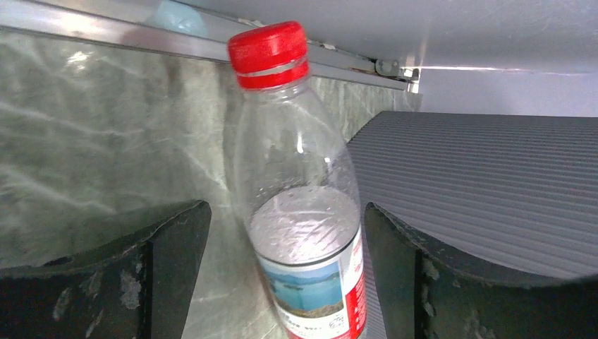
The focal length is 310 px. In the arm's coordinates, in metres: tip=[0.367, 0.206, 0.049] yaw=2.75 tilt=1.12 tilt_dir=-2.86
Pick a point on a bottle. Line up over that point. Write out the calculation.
Bottle: at (293, 174)
Going straight down, the gripper lands at: (285, 207)
Offset right in the image ≈ -0.001 m
Offset up in the image ≈ 0.018 m
Image right, in the arm's axes = (cos(yaw), sin(yaw)) = (cos(2.75), sin(2.75)) = (-0.924, 0.382)
Image up, in the arm's axes = (-sin(yaw), cos(yaw)) = (-0.382, -0.924)
Move = offset right · image right + offset up · image up = -0.001 · (-0.924, 0.382) + 0.018 · (-0.382, -0.924) = (-0.006, -0.017) m
Goal = tip + move = (0.367, 0.206) + (-0.006, -0.017) = (0.361, 0.189) m
Distance to move = √((-0.006)² + (-0.017)²) = 0.018 m
Already lined up (within 0.02 m)? 0.018 < 0.02, so yes
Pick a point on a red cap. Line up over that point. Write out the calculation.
Red cap: at (269, 49)
Going straight down, the gripper lands at: (285, 207)
Offset right in the image ≈ -0.018 m
Offset up in the image ≈ 0.070 m
Image right, in the arm's axes = (cos(yaw), sin(yaw)) = (cos(2.75), sin(2.75)) = (-0.924, 0.382)
Image up, in the arm's axes = (-sin(yaw), cos(yaw)) = (-0.382, -0.924)
Move = offset right · image right + offset up · image up = -0.018 · (-0.924, 0.382) + 0.070 · (-0.382, -0.924) = (-0.010, -0.072) m
Goal = tip + move = (0.367, 0.206) + (-0.010, -0.072) = (0.357, 0.134) m
Distance to move = √((-0.010)² + (-0.072)²) = 0.073 m
Already lined up (within 0.02 m)? 0.073 ≥ 0.02, so no
